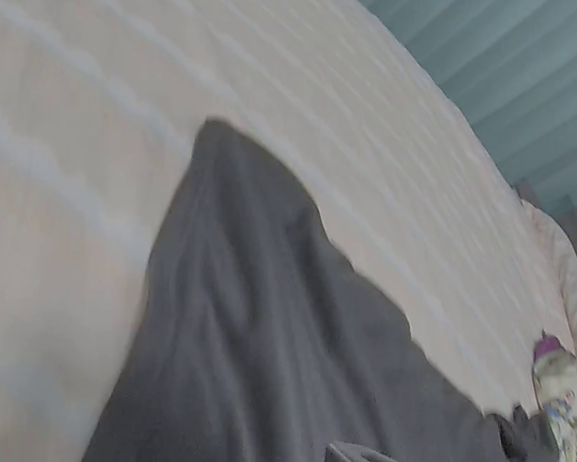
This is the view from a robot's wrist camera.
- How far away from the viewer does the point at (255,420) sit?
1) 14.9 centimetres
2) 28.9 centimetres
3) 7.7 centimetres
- 1) 14.9 centimetres
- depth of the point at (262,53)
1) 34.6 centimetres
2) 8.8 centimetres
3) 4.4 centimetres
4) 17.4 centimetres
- 1) 34.6 centimetres
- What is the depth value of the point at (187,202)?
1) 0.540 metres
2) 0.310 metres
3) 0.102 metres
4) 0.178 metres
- 4) 0.178 metres
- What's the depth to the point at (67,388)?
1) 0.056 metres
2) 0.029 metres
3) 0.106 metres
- 3) 0.106 metres
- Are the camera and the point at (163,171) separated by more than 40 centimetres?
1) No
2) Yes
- 1) No
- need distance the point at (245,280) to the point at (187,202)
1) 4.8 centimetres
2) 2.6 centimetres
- 1) 4.8 centimetres
